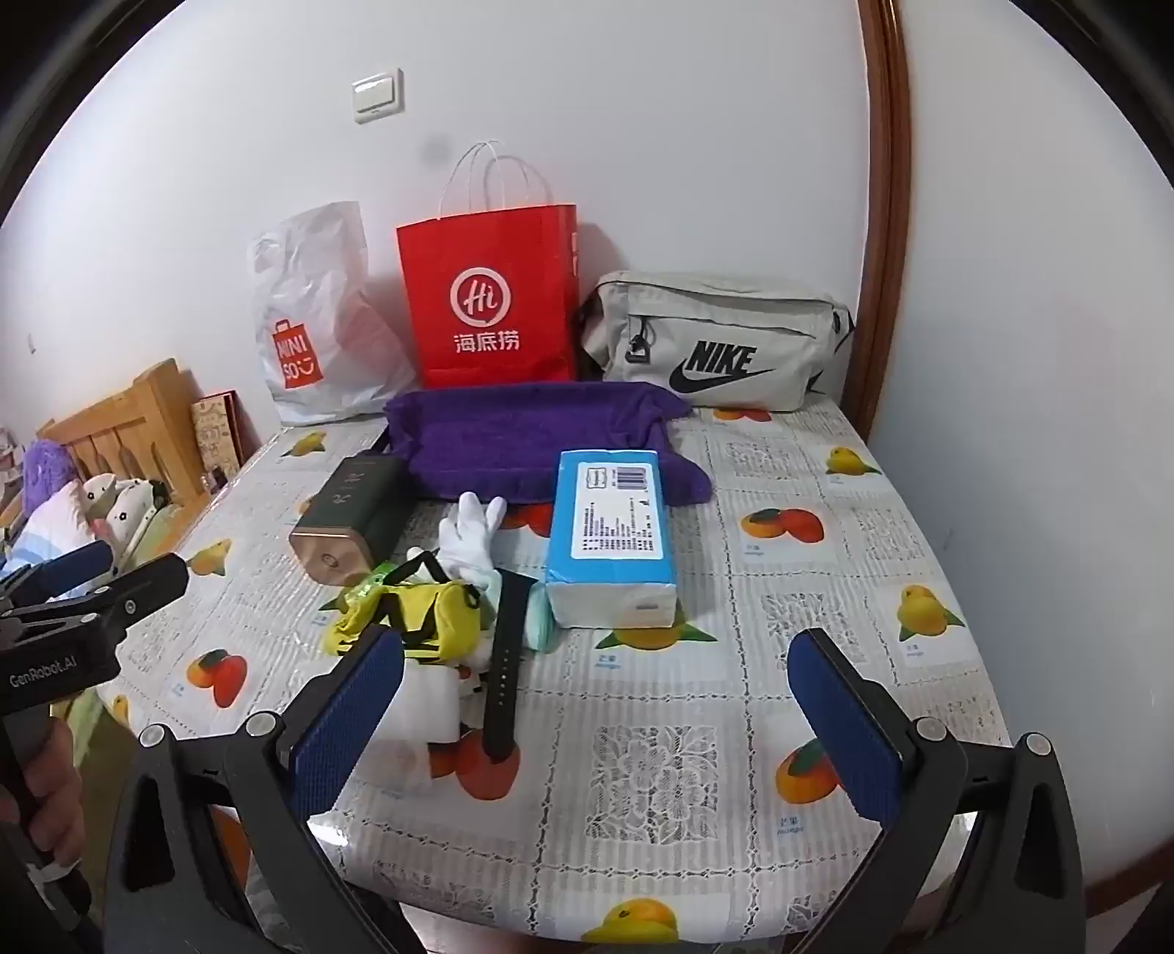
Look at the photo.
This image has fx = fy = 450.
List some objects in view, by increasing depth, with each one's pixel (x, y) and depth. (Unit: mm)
1. black watch strap: [498, 737]; 254 mm
2. yellow pouch: [438, 621]; 269 mm
3. blue and white box: [610, 561]; 309 mm
4. dark green box: [356, 520]; 342 mm
5. white glove: [463, 552]; 363 mm
6. white plastic bag: [325, 352]; 518 mm
7. purple towel: [508, 442]; 540 mm
8. red paper bag: [492, 295]; 550 mm
9. beige Nike bag: [706, 340]; 554 mm

